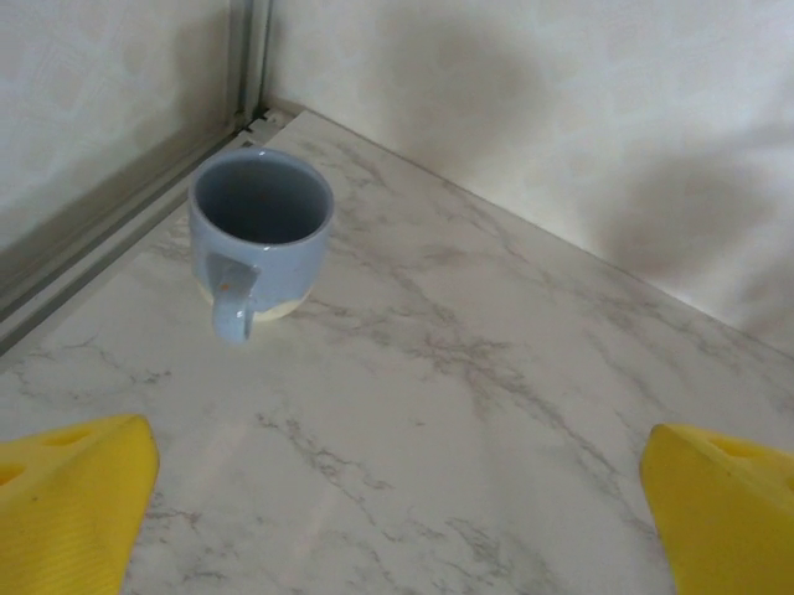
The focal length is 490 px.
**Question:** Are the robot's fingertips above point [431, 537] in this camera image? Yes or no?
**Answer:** Yes.

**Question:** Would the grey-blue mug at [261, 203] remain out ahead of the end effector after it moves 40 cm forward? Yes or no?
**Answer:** No.

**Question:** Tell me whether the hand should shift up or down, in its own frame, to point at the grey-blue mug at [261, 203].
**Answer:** Down.

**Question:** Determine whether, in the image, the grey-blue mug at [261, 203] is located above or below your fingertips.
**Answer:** Above.

